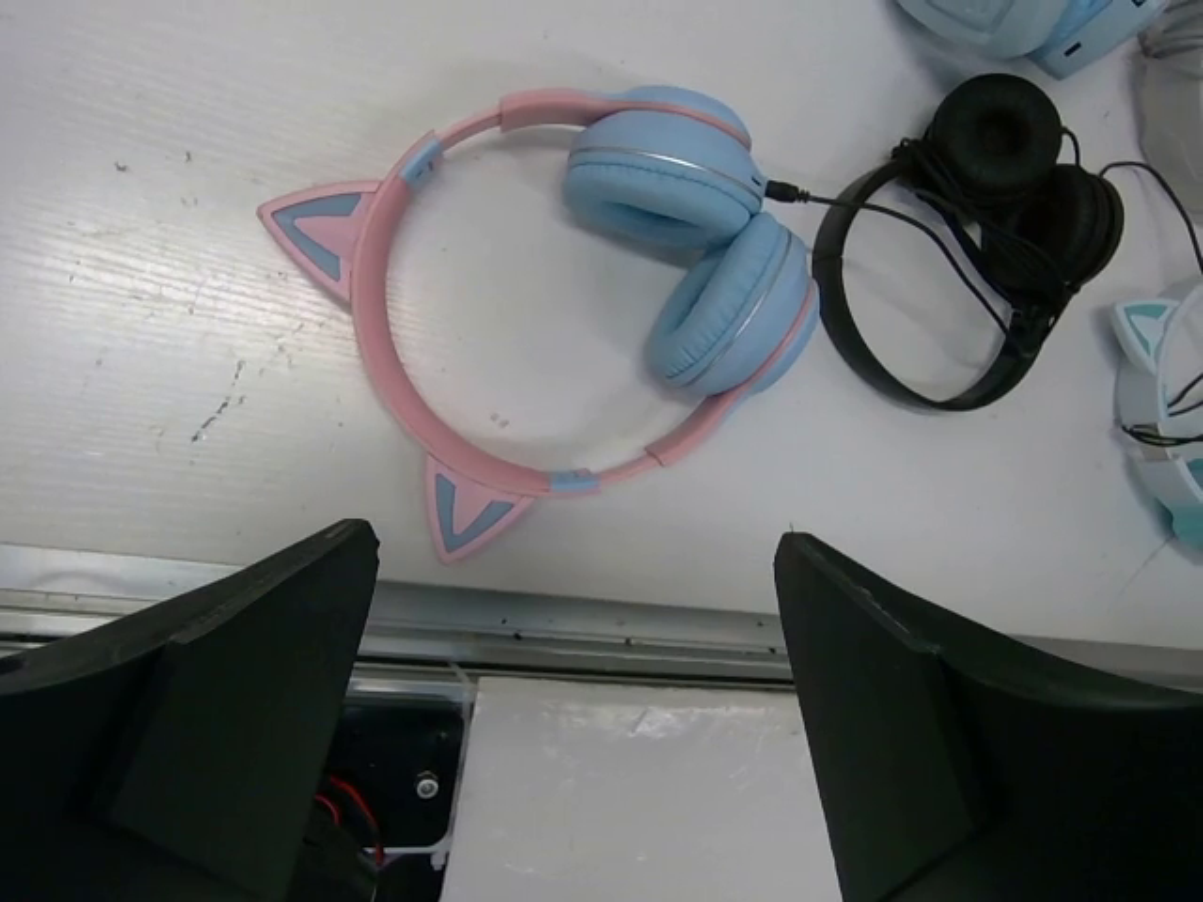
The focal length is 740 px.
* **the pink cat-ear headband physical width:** 184 millimeters
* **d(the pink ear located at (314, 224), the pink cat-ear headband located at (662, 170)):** 145 millimeters
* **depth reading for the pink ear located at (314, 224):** 304 millimeters
